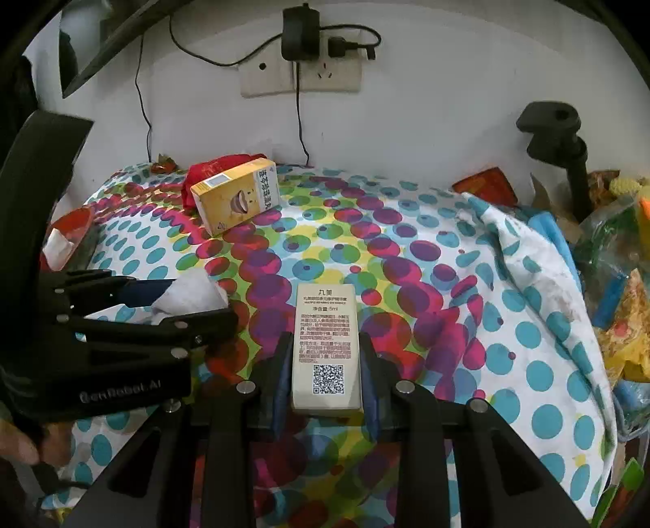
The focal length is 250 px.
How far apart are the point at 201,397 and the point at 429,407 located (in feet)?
0.408

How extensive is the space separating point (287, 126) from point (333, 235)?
197 mm

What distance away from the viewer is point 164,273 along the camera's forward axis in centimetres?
19.8

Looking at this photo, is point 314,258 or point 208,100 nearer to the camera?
point 314,258

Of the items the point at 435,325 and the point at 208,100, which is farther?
the point at 208,100

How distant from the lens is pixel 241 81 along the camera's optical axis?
0.851 ft

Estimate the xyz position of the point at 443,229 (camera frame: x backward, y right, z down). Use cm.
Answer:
(-22.6, 11.8, -4.6)

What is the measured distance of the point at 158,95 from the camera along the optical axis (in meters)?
0.296

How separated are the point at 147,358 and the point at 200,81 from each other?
1.352ft

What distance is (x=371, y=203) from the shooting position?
0.852ft

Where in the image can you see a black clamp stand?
(557,134)

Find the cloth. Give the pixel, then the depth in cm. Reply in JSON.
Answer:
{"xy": [528, 260], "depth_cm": 15.4}

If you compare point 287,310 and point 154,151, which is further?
point 154,151

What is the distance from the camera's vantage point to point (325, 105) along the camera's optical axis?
26.5 cm

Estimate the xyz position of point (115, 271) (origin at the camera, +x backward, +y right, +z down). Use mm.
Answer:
(-205, -230, -5)

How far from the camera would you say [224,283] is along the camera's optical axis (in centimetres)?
18.7

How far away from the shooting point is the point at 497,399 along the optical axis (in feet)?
0.363

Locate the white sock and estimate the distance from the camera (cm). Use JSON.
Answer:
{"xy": [190, 294], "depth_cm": 14.5}

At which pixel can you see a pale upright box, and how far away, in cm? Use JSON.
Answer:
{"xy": [326, 345], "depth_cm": 10.4}

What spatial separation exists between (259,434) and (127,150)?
2.211 ft

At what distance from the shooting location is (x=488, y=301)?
0.532 ft
